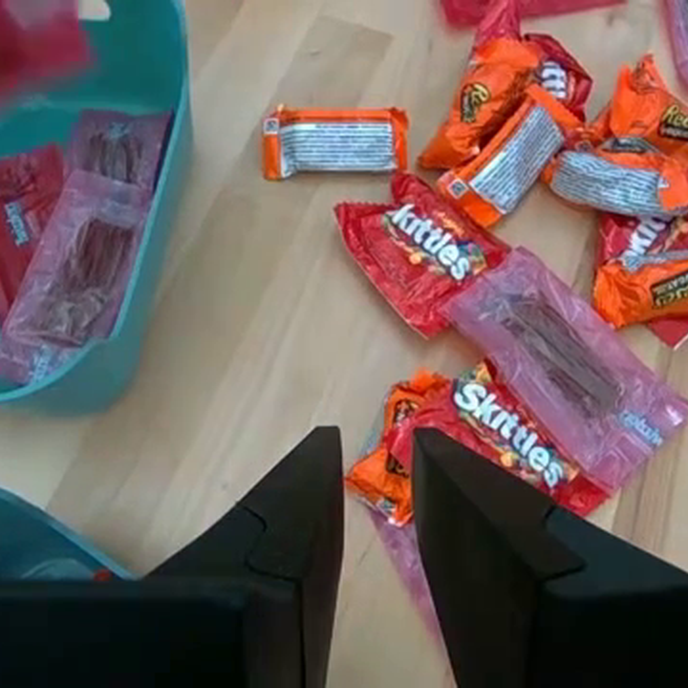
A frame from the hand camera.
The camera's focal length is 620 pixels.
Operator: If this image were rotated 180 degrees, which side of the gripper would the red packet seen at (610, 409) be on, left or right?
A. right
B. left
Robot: B.
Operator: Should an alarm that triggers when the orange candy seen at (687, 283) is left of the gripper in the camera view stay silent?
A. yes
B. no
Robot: A.
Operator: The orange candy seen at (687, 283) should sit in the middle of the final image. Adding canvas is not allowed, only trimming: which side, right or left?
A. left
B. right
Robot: A.
